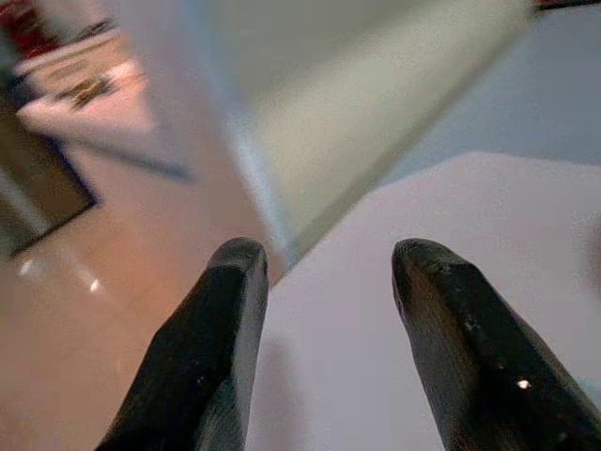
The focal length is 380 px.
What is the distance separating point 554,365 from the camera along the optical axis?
59 millimetres

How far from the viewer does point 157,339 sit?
0.063 m

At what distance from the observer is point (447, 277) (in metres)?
0.072

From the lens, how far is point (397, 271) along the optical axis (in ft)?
0.310

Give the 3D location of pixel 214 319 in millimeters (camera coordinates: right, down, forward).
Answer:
(-14, 16, 62)

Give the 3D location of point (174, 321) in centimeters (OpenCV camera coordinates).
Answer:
(-2.1, 1.7, 6.4)

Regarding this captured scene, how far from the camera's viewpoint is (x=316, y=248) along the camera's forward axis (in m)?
0.286

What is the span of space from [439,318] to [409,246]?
0.089 ft

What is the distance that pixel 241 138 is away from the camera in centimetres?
27.0

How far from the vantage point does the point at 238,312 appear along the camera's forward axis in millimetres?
66

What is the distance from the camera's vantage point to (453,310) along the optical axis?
0.213ft

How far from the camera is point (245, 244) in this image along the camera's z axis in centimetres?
9.2

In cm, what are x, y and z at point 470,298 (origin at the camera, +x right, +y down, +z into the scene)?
(2.9, 1.3, 6.6)
